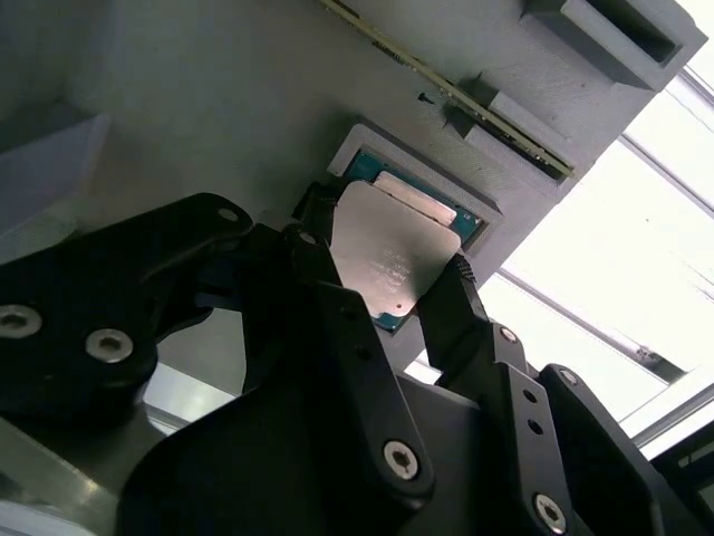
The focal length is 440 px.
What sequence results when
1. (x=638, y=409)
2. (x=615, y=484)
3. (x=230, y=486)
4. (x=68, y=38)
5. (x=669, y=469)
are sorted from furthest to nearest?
(x=669, y=469) → (x=638, y=409) → (x=68, y=38) → (x=615, y=484) → (x=230, y=486)

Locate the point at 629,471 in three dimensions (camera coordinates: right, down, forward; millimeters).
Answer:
(55, 42, 88)

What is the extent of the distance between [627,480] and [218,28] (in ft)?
0.498

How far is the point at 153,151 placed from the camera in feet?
0.478

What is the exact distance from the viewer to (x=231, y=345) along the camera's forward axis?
0.612 feet

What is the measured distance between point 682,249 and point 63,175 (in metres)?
0.221

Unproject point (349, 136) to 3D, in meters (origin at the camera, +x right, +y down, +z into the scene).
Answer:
(-0.002, -0.038, 0.131)

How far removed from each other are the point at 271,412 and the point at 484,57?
0.116 metres

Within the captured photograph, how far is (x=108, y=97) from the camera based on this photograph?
5.41 inches

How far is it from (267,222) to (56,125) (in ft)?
0.222

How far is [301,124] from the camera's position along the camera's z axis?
141mm

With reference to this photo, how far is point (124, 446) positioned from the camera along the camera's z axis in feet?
0.199

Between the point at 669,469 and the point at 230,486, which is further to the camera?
the point at 669,469

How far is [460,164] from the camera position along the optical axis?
5.72 inches

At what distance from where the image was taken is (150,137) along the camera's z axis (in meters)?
0.144

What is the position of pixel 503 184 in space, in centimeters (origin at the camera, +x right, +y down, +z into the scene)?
(5.0, -2.7, 14.8)

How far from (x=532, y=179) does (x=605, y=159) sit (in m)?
0.046

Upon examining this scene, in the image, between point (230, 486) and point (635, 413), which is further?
point (635, 413)

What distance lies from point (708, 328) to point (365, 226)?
0.528 feet

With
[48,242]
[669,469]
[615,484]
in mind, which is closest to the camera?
[615,484]

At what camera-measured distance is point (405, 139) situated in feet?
0.467

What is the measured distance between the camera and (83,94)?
137 millimetres

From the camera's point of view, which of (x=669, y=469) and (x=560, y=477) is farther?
(x=669, y=469)
